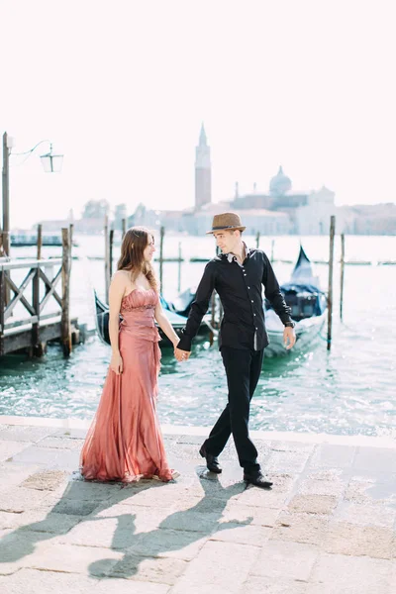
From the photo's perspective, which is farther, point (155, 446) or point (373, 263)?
point (373, 263)

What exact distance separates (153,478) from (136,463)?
0.32ft

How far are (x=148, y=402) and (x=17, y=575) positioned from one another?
1146 millimetres

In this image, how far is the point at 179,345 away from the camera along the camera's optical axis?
3.34 metres

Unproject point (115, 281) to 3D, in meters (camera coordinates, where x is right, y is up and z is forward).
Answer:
(-0.34, 0.06, 3.30)

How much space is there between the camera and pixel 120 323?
11.1 feet

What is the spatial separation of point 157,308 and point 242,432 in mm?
629

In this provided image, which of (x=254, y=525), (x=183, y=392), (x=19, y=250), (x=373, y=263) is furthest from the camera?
(x=19, y=250)

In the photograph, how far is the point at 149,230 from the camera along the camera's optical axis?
328 centimetres

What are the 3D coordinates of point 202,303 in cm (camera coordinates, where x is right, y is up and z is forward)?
(2, -3, 333)

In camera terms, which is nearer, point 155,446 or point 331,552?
point 331,552

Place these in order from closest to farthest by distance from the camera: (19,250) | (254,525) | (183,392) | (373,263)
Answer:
(254,525)
(183,392)
(373,263)
(19,250)

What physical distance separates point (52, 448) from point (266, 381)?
622 cm

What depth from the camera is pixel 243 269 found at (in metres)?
3.29

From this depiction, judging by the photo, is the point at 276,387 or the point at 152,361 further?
the point at 276,387

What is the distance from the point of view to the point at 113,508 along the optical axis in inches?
114

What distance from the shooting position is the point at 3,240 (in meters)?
10.4

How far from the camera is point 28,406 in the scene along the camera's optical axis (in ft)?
25.5

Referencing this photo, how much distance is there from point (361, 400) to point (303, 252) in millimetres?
8070

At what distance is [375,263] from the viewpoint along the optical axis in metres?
54.8

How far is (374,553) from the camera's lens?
8.07 ft

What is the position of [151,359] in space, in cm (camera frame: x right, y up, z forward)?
(-19, -27, 342)

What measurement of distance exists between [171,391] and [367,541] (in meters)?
6.40
